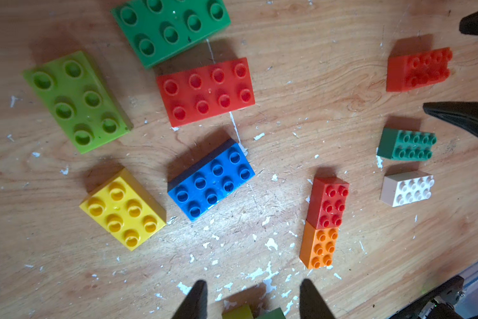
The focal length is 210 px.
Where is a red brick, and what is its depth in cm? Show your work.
Position in the image: (206, 90)
Opposite edges: (163, 102), (252, 82)
Apparent span = sqrt((252 - 163)**2 + (102 - 82)**2) = 91 px
Real span ~ 6.3 cm
Depth = focal length * real span / apparent span = 210 * 6.3 / 91 = 14.5 cm
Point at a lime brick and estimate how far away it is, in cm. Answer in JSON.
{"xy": [77, 100], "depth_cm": 12.4}
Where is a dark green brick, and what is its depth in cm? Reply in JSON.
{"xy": [172, 23], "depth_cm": 12.9}
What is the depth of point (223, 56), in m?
0.162
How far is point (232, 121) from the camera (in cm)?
18.0
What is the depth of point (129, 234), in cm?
15.5
